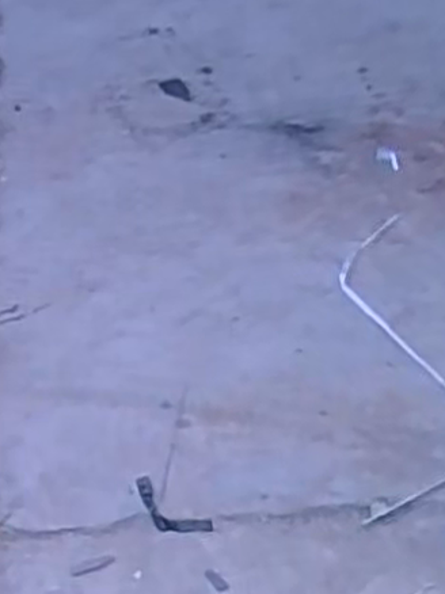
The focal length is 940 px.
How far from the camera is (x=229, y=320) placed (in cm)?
145.8

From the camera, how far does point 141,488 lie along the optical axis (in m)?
1.198

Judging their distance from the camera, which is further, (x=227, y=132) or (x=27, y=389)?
(x=227, y=132)

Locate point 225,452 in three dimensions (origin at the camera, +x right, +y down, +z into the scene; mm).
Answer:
(4, 207, 1252)

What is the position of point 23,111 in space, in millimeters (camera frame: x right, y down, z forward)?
(-395, -368, 1861)

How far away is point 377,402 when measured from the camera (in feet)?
4.390

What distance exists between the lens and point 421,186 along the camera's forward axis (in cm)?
182.7

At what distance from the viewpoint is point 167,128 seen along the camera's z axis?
1.863 m

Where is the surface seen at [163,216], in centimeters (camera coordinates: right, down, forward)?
(-10.6, -14.3, 168.6)

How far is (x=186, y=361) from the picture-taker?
1.371m

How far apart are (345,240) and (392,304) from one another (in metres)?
0.150

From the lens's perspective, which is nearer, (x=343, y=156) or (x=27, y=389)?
(x=27, y=389)

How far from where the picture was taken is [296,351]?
1.411 m

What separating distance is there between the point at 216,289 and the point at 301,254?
6.78 inches

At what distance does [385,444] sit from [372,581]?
21.9cm

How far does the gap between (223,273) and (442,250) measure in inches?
14.90

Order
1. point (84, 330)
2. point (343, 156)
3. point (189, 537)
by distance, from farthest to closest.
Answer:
point (343, 156) → point (84, 330) → point (189, 537)

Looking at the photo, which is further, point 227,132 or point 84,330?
point 227,132

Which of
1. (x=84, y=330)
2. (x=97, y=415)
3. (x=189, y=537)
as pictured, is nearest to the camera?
(x=189, y=537)

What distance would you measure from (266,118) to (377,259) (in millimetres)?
493

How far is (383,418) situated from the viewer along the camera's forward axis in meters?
1.315

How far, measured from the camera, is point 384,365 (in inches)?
55.24

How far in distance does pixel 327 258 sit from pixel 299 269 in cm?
6.2
